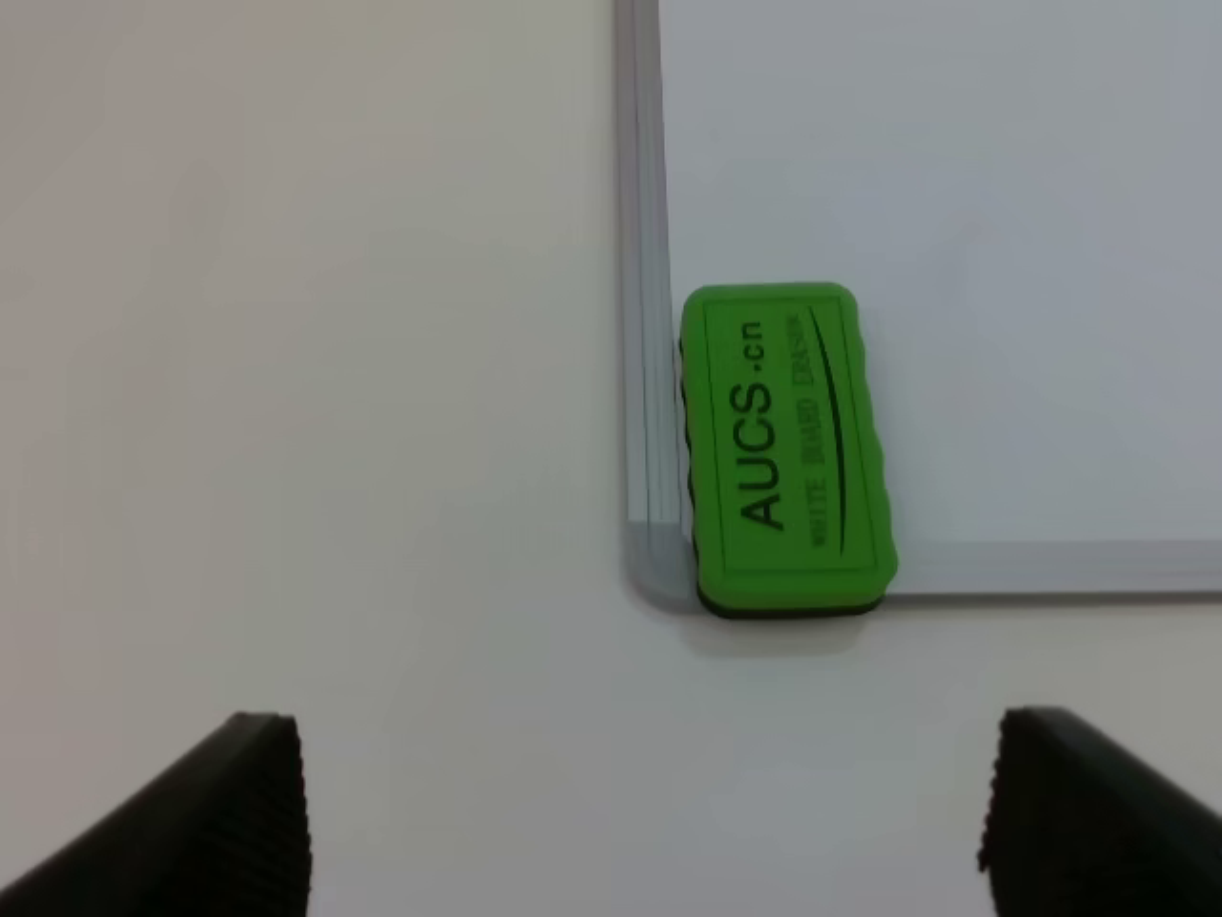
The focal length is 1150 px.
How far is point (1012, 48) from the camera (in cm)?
46.6
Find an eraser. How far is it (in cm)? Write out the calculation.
Pixel: (791, 524)
Opposite edges: (689, 457), (880, 443)
Span in pixels = √((880 − 689)² + (457 − 443)²) = 192 px
Actual span ≈ 5.9 cm
Depth = focal length × actual span / span in pixels = 1150 × 5.9 / 192 = 35.3 cm
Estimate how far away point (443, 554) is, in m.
0.374
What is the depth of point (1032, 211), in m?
0.434
